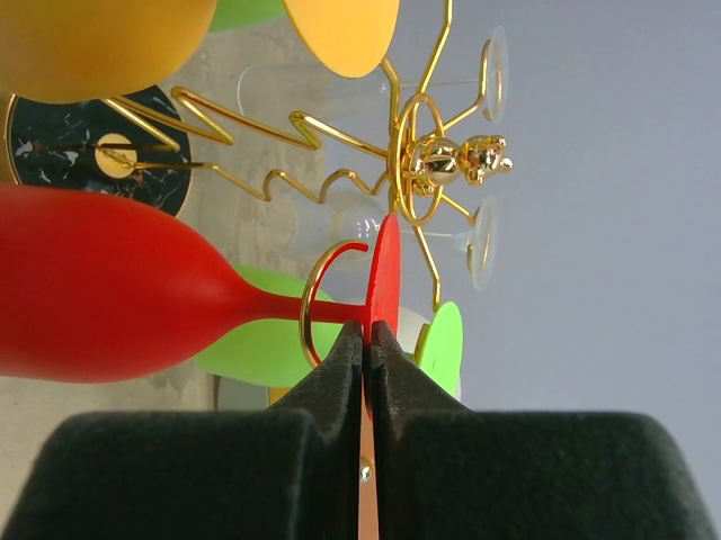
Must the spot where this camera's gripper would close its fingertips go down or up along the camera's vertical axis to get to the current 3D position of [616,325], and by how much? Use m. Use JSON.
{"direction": "down", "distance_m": 0.045}

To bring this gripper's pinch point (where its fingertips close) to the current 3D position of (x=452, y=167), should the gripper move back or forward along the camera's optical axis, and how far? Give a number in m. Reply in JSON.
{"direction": "forward", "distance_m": 0.069}

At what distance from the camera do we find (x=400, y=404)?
0.252ft

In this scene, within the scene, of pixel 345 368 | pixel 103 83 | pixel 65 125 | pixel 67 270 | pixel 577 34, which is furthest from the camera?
pixel 577 34

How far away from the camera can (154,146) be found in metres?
0.38

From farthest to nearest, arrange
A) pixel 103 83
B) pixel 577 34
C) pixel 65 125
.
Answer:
1. pixel 577 34
2. pixel 65 125
3. pixel 103 83

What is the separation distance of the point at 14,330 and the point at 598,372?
1.938 feet

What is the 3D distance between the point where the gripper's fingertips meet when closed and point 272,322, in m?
0.14

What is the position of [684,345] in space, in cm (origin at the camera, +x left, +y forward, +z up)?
(-36.9, 50.9, -8.2)

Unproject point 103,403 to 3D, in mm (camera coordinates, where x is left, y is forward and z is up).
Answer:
(243, 401, -117)

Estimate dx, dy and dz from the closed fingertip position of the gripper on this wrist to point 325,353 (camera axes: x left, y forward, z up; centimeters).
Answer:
(2.5, 11.8, -3.1)

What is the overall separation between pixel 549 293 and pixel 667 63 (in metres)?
0.28

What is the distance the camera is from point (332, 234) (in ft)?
1.18

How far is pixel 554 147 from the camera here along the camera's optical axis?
20.97 inches

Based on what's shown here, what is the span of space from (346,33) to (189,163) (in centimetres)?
32.5

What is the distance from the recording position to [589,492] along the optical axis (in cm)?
3.0

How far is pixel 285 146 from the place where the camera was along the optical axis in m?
0.57

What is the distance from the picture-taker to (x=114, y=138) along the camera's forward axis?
0.36 meters

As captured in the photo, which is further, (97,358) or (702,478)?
(702,478)

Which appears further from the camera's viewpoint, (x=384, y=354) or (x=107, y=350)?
(x=107, y=350)

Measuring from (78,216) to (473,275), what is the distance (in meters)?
0.23

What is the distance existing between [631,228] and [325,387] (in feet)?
1.76

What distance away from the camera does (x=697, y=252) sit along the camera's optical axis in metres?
0.49

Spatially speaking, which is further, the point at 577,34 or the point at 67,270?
the point at 577,34

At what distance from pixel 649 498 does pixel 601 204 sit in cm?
56.4

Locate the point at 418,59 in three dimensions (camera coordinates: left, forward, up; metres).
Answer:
(-0.067, 0.586, 0.289)

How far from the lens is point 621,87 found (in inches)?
19.36
